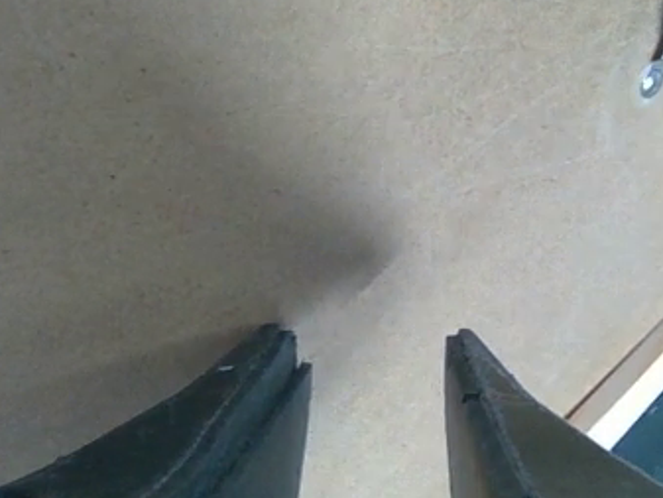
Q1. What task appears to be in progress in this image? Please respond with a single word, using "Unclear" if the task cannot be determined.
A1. Unclear

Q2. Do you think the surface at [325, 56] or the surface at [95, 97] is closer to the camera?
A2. the surface at [95, 97]

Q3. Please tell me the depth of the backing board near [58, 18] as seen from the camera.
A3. 96mm

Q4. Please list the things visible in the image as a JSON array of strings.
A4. ["two dark gripper fingers", "tan board-like surface", "small round shiny metal piece", "white edge strip", "dark blue-green area in the corner"]

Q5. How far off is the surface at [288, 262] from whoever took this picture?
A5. 141mm

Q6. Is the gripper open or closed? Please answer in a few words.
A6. Open, with nothing between the fingers

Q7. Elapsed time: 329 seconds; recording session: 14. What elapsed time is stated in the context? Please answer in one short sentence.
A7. The stated elapsed time is 329 seconds.

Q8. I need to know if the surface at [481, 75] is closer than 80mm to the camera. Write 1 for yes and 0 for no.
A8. 0

